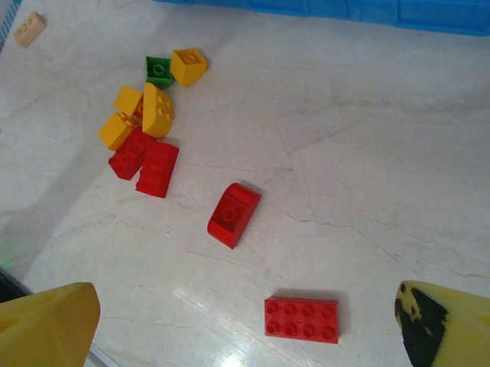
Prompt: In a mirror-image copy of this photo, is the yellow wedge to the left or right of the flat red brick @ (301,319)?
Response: right

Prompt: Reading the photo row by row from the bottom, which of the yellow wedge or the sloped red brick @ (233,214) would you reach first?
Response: the sloped red brick

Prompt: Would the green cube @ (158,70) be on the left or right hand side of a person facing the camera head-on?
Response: right

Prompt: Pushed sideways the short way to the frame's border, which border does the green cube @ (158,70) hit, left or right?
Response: left

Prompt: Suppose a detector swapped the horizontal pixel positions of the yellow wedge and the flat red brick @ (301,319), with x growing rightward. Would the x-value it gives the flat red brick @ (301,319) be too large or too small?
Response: too small

